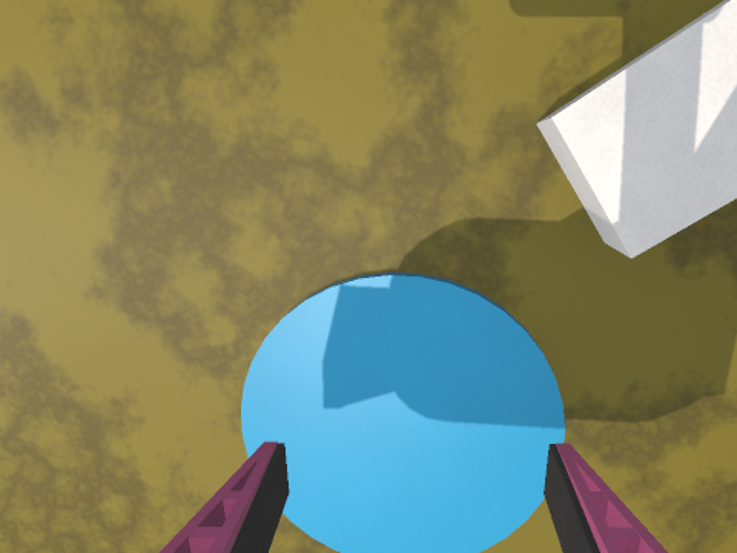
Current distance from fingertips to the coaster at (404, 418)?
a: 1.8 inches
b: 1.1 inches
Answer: b
